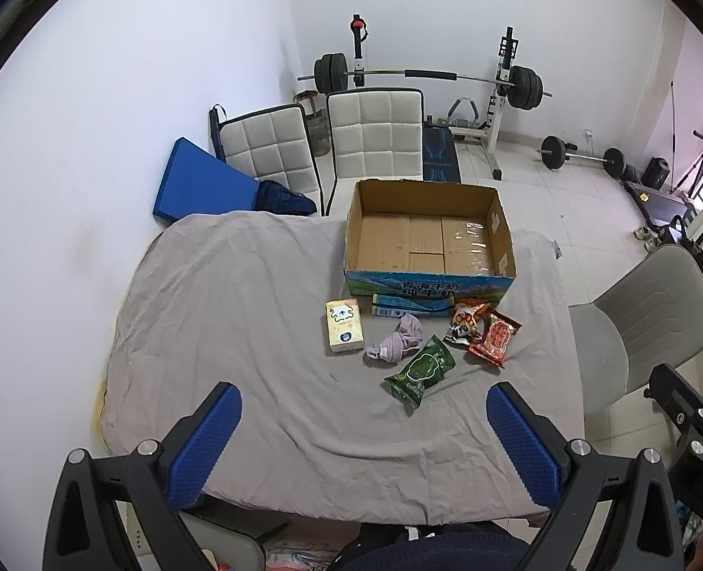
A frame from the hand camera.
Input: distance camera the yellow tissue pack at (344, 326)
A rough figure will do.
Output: 52 centimetres
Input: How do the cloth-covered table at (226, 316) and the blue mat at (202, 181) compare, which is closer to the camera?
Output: the cloth-covered table
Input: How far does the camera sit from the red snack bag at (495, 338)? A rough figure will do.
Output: 50 centimetres
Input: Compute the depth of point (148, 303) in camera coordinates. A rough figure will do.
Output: 61 centimetres
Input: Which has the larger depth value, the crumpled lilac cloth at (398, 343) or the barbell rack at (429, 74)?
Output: the barbell rack
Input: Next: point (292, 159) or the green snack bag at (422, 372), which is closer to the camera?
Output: the green snack bag at (422, 372)
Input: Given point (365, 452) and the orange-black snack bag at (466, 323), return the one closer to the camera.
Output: point (365, 452)
